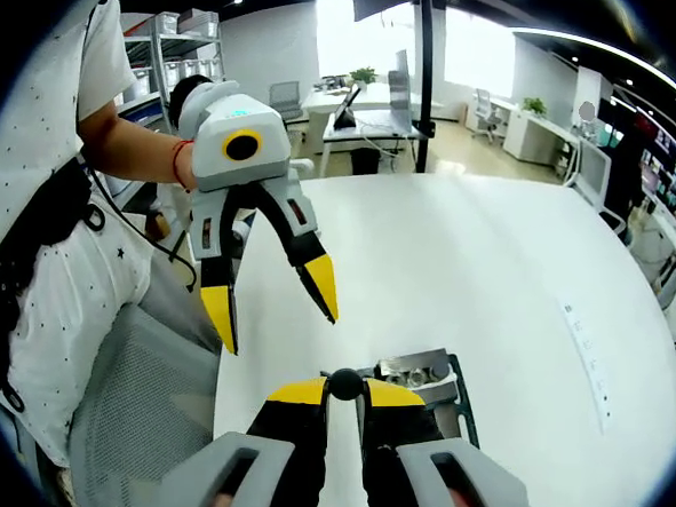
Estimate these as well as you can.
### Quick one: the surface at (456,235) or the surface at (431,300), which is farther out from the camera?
The surface at (456,235).

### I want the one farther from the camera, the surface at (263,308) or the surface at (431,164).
The surface at (431,164).

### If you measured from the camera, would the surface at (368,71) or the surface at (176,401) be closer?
The surface at (176,401).

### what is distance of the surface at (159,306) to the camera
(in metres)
Roughly 0.252 metres.

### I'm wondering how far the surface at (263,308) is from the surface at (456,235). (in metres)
Roughly 0.382 metres.

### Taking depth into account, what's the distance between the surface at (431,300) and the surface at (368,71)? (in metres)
Roughly 2.931 metres.

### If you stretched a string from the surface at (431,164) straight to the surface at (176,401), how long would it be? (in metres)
Roughly 2.668 metres.

